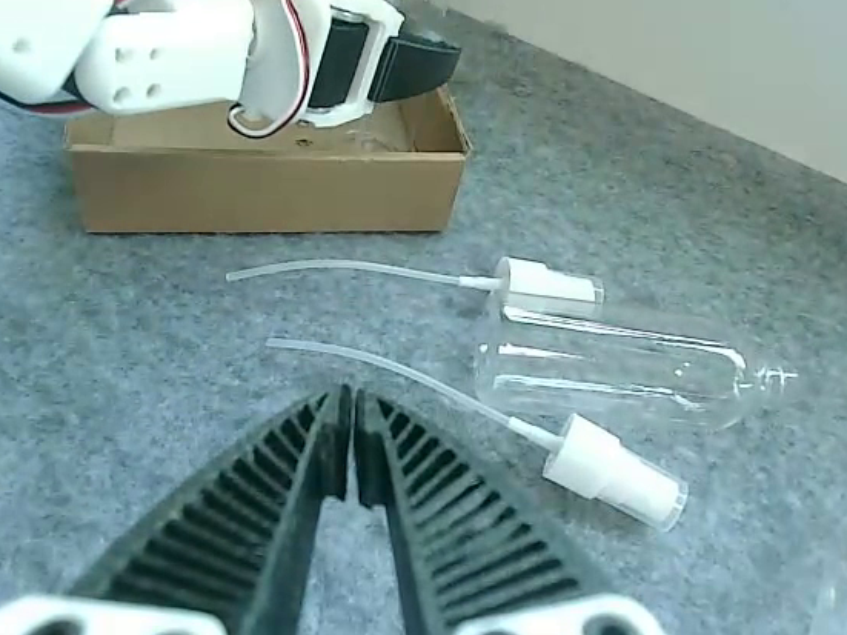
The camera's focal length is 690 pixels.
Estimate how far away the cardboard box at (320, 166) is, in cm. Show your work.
Real span ≈ 14.8 cm
Opposite edges: (75, 182), (464, 158)
Apparent span = √((464 - 75)² + (182 - 158)²) = 390 px
Distance = focal length · real span / apparent span = 690 · 14.8 / 390 = 26.2 cm
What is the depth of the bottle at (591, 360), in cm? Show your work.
Real span ≈ 12.7 cm
Opposite edges: (478, 348), (790, 382)
Apparent span = √((790 - 478)² + (382 - 348)²) = 314 px
Distance = focal length · real span / apparent span = 690 · 12.7 / 314 = 27.9 cm
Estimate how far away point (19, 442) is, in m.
0.209
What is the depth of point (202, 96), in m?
0.207
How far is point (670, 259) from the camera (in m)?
0.323
